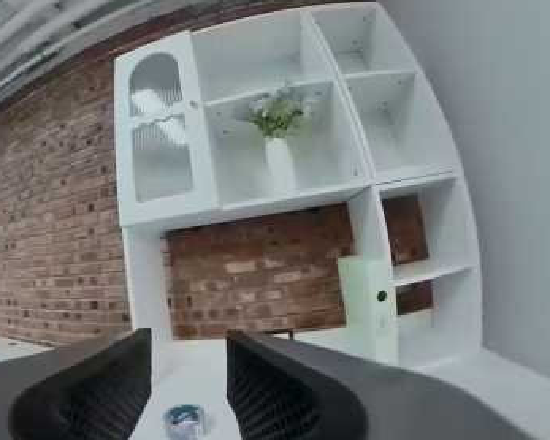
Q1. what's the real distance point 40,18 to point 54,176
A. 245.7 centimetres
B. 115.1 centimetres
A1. B.

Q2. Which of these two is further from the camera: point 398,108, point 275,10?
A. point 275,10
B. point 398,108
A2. A.

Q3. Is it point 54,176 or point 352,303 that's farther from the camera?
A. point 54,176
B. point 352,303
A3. A.

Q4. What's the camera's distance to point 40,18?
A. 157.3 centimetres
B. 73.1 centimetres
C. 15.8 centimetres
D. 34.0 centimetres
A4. B.

